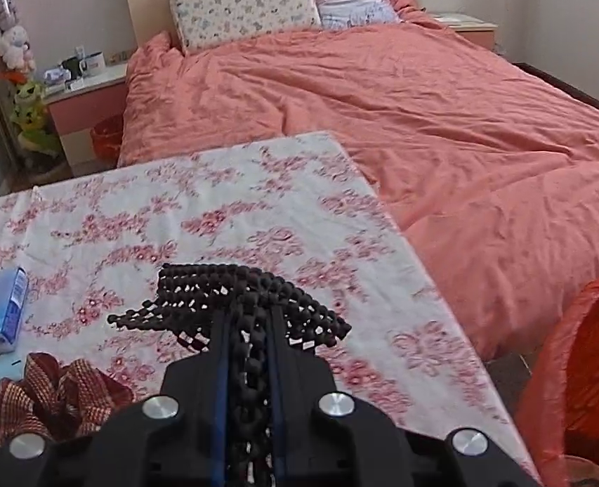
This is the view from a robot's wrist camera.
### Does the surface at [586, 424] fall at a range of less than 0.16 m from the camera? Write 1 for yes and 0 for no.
0

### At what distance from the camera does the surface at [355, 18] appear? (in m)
roughly 1.89 m

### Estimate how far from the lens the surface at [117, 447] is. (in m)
roughly 0.06 m

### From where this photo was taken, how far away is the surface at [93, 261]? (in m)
roughly 0.31 m

